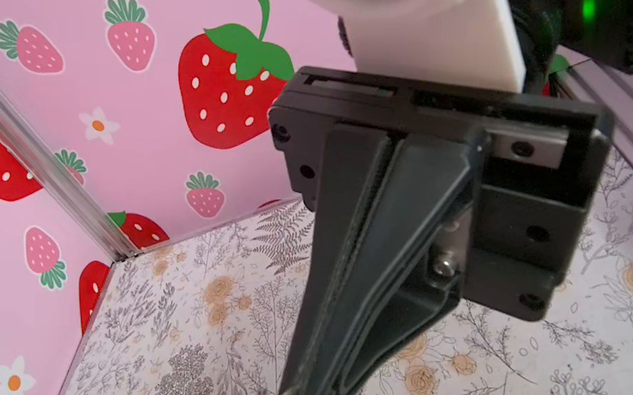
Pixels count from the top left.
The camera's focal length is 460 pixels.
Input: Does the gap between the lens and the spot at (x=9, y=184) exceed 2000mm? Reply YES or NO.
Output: NO
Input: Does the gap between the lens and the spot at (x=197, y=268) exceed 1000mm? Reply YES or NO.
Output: NO
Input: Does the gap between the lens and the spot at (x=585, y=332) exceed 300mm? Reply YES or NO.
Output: YES
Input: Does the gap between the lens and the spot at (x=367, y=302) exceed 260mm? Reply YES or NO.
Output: NO
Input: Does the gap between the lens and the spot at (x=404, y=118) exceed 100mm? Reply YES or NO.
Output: YES
